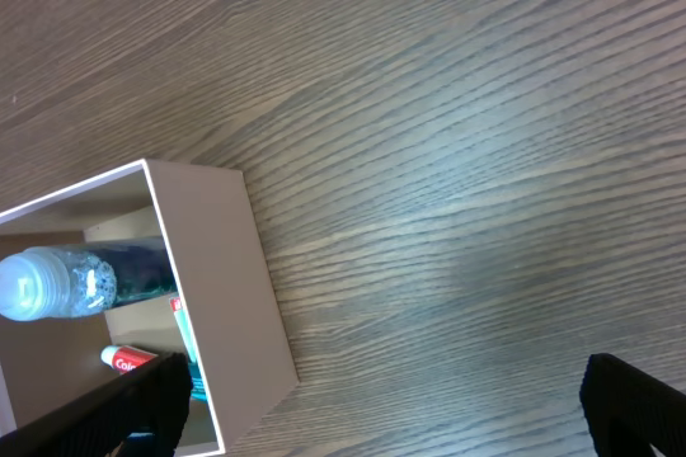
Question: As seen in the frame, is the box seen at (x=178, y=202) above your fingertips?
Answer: yes

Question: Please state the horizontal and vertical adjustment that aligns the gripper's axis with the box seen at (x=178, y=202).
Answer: left 13.2 centimetres, then down 2.5 centimetres

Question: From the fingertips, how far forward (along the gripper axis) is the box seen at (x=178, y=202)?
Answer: 17.6 centimetres

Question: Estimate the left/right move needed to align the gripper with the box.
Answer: left 13.2 centimetres

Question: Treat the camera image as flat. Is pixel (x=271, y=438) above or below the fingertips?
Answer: below

